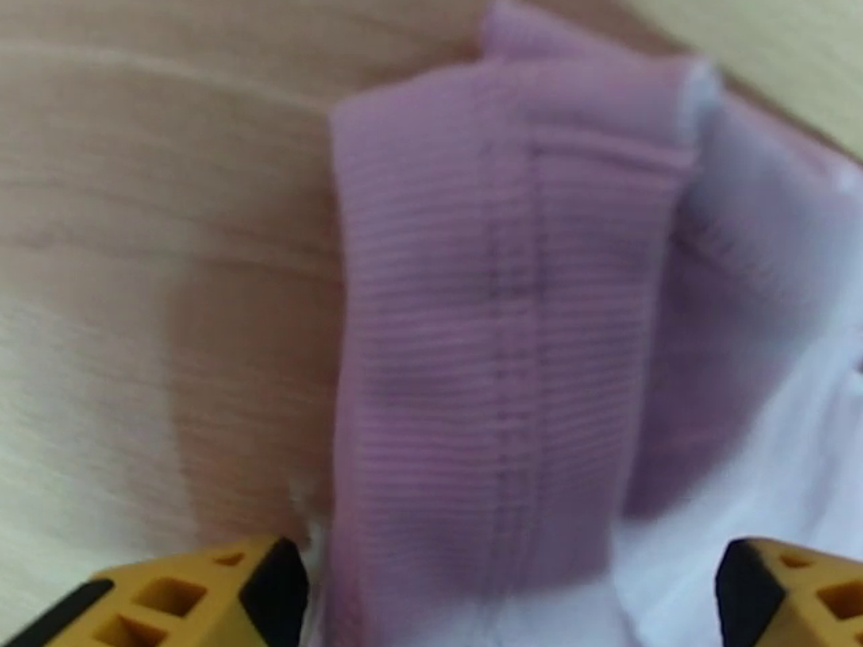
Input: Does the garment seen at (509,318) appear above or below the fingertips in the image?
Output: The garment seen at (509,318) appears above the fingertips in the image.
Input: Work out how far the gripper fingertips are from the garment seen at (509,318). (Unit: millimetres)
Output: Estimated at 48 mm.
